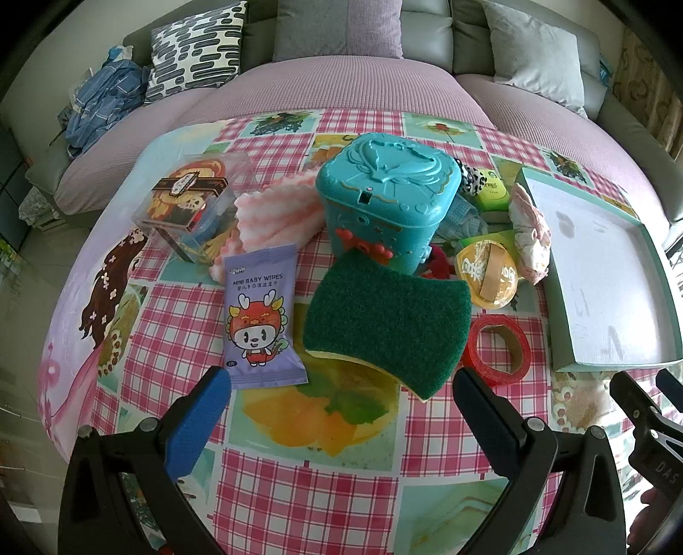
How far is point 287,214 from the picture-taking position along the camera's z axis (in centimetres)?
21.0

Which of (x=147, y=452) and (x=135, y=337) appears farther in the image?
(x=135, y=337)

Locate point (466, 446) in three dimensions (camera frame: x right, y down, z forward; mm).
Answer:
(86, 104, 142)

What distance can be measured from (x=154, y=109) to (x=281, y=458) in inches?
39.55

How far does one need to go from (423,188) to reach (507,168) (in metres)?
0.253

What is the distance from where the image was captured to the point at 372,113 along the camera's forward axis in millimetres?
333

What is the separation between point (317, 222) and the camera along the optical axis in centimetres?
22.1

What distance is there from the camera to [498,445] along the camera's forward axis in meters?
0.065

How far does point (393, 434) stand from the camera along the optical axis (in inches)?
5.97

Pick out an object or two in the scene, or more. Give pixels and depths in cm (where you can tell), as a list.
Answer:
- teal case (384, 192): 13.2 cm
- table (307, 504): 13.0 cm
- yellow disc (487, 273): 15.8 cm
- pink cloth (278, 214): 20.9 cm
- clear box (188, 214)
- wipes pack (261, 316): 17.6 cm

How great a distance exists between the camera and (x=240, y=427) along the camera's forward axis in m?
0.157

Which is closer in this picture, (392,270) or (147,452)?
(147,452)

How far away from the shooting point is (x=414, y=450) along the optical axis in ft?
0.476

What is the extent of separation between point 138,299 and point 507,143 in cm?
53.6

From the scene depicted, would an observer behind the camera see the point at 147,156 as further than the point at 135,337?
Yes

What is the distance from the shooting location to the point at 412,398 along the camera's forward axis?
162 mm

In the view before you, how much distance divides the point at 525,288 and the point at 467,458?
15.2 cm

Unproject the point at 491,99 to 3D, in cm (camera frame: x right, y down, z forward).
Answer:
(38.9, -50.0, 45.0)
